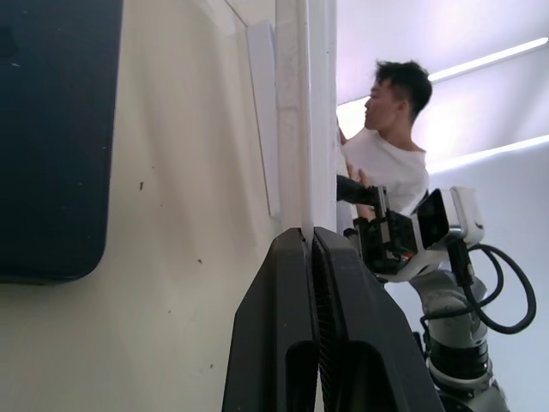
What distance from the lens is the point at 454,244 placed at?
265 mm

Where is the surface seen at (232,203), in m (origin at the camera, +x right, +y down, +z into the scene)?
(-0.026, -0.002, 0.211)

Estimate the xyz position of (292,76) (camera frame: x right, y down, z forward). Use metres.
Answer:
(0.005, -0.037, 0.096)

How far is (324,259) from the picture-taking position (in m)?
0.077

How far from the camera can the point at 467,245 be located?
0.261m

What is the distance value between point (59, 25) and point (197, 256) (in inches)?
4.02

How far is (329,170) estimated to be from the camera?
0.343 ft

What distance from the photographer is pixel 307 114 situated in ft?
0.302

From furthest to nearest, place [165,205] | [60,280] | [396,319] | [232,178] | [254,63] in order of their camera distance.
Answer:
1. [254,63]
2. [232,178]
3. [165,205]
4. [60,280]
5. [396,319]

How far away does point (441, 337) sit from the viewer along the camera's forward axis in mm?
353

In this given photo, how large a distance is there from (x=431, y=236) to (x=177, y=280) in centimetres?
21.5

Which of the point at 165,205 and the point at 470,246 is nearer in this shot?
the point at 165,205

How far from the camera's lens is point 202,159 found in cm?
18.7

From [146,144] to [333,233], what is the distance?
0.306ft

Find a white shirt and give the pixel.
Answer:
[390, 154]

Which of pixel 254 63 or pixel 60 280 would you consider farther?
pixel 254 63

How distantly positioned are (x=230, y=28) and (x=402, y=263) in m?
0.250

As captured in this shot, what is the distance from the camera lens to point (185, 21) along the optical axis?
0.685ft
